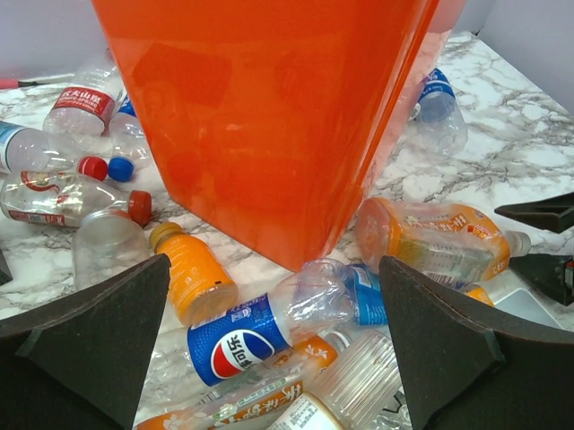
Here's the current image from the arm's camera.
<question>Which direction, right or left, do you sweep the orange juice bottle at column 202, row 293 to get it farther from the gripper, as the camera sees it?
1. left
2. right</question>
<answer>1. left</answer>
<question>After spinning the image half a turn, is the Pepsi bottle at column 200, row 356 on the right-hand side?
1. yes
2. no</question>
<answer>1. yes</answer>
<question>If the hand sits mid-frame, which side of it, left or right, has less room to spare because of the orange cap at column 140, row 199?
1. right
2. left</question>
<answer>2. left</answer>
<question>If you slide a sheet of paper down over the printed photo from its top edge, which of the orange cap at column 140, row 199 or the orange juice bottle at column 202, row 293 gets hidden first?
1. the orange juice bottle
2. the orange cap</question>
<answer>2. the orange cap</answer>
<question>To approach the Pepsi bottle at column 200, row 356 from its side facing away from the gripper, should you come in from the left or right, in the camera's view?
1. right
2. left</question>
<answer>2. left</answer>
